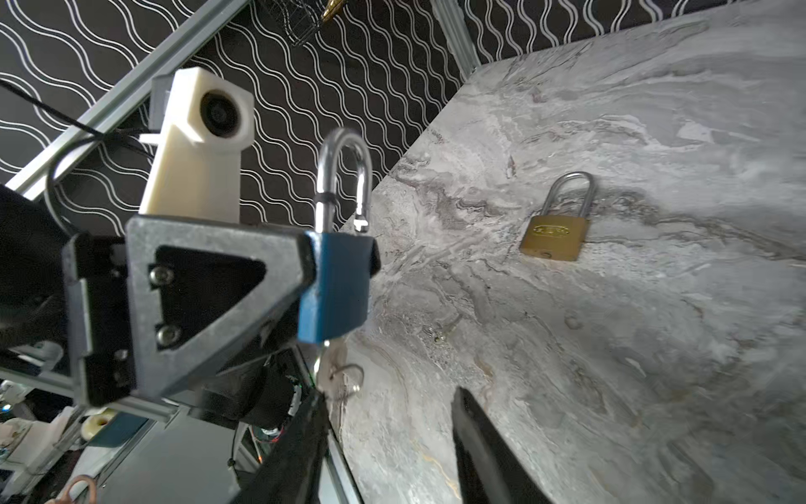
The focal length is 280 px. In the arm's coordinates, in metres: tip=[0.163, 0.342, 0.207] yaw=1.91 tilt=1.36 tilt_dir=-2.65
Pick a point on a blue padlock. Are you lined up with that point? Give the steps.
Blue padlock: at (334, 303)
Going straight down, the gripper lands at: (535, 499)
Offset right in the picture ≈ -0.001 m
Offset up in the picture ≈ 0.022 m
Picture right, in the arm's axes = (cos(yaw), sin(yaw)) = (cos(1.91), sin(1.91)) = (-0.333, 0.943)
Picture up, in the arm's axes = (-sin(yaw), cos(yaw)) = (-0.943, -0.333)
Move = offset right * picture right + offset up * picture up = -0.001 * (-0.333, 0.943) + 0.022 * (-0.943, -0.333) = (-0.020, -0.008) m
Goal = tip + move = (0.163, 0.342) + (-0.020, -0.008) = (0.143, 0.334) m
Length of the move = sqrt((-0.020)^2 + (-0.008)^2) = 0.022 m
Lined up (within 0.02 m)? 0.022 >= 0.02, so no
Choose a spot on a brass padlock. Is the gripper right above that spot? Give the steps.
Brass padlock: at (555, 233)
Going straight down, the gripper lands at: (535, 499)
Offset right in the picture ≈ 0.101 m
Offset up in the picture ≈ 0.193 m
Picture right, in the arm's axes = (cos(yaw), sin(yaw)) = (cos(1.91), sin(1.91)) = (-0.333, 0.943)
Picture up, in the arm's axes = (-sin(yaw), cos(yaw)) = (-0.943, -0.333)
Move = offset right * picture right + offset up * picture up = 0.101 * (-0.333, 0.943) + 0.193 * (-0.943, -0.333) = (-0.216, 0.031) m
Goal = tip + move = (0.163, 0.342) + (-0.216, 0.031) = (-0.053, 0.373) m
Length of the move = sqrt((-0.216)^2 + 0.031^2) = 0.218 m
Lined up (within 0.02 m)? 0.218 >= 0.02, so no
